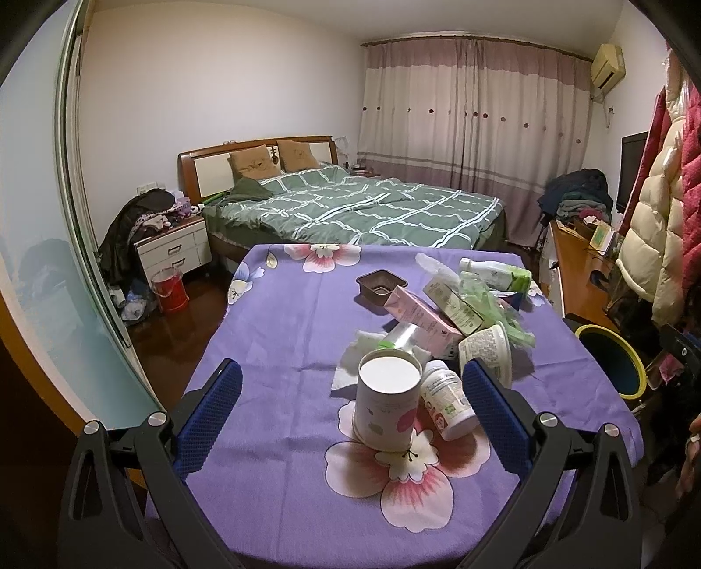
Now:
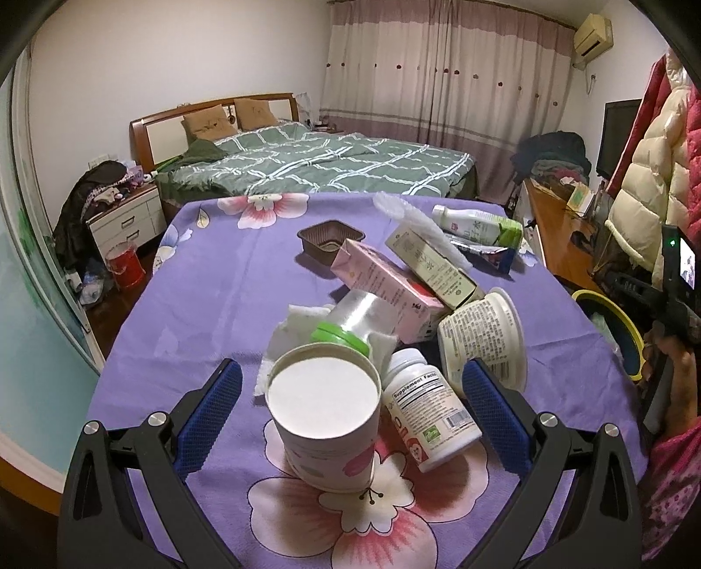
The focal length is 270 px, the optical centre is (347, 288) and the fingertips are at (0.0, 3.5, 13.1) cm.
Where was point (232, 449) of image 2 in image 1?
[315, 423]
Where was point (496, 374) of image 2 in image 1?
[493, 375]
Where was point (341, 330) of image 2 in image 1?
[394, 346]
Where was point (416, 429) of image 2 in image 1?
[440, 407]
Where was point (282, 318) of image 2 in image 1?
[353, 339]
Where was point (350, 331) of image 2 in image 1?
[400, 347]
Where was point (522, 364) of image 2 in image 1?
[509, 369]
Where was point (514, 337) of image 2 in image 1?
[504, 351]
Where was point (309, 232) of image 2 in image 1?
[365, 279]
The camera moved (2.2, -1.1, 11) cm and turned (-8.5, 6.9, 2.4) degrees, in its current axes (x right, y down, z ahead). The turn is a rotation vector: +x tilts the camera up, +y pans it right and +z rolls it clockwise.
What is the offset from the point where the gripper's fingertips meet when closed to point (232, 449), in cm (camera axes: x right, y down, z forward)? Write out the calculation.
Same point in image 1: (315, 423)
Lens distortion: too large to triangulate
Estimated depth ≈ 15.6 cm
Right of the camera ≈ -8.2 cm
Down from the camera ≈ 11.6 cm
Offset = (right, down, depth) − fingertips = (-8.2, 11.6, 15.6) − (0.0, 3.5, 13.1) = (-8.2, 8.1, 2.5) cm
Between the fingers? no
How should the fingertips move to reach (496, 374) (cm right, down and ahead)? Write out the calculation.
Same point in image 1: (493, 375)
Lens distortion: too large to triangulate
Estimated depth ≈ 14.9 cm
Right of the camera ≈ 9.6 cm
Down from the camera ≈ 5.6 cm
Offset = (right, down, depth) − fingertips = (9.6, 5.6, 14.9) − (0.0, 3.5, 13.1) = (9.6, 2.1, 1.8) cm
Between the fingers? no
